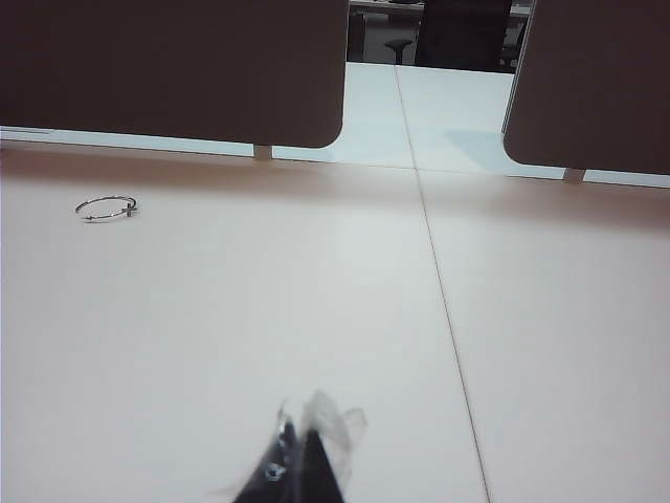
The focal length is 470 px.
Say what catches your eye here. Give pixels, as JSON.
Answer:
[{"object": "thin metal ring", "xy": [106, 208]}]

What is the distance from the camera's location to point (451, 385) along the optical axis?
30.3cm

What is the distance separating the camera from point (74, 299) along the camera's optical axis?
0.36 m

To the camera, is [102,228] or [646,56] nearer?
[102,228]

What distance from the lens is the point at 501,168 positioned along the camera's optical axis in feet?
2.09

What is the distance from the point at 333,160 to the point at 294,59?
0.457 feet

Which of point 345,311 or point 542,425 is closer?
point 542,425

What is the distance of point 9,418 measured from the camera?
26.5 centimetres

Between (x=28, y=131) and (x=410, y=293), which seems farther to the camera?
(x=28, y=131)

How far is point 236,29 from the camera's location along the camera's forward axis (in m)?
0.52

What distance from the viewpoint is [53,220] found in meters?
0.46

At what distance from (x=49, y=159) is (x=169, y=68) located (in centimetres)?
18.6

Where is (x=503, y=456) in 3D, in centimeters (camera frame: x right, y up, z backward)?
(8.7, -11.1, -26.1)

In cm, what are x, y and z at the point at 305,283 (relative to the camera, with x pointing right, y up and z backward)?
(-3.2, -2.5, -38.8)

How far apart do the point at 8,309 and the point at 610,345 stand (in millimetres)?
434

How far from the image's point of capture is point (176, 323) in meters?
0.34

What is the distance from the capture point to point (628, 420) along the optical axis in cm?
28.7

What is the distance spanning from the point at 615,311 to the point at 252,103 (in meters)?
0.44
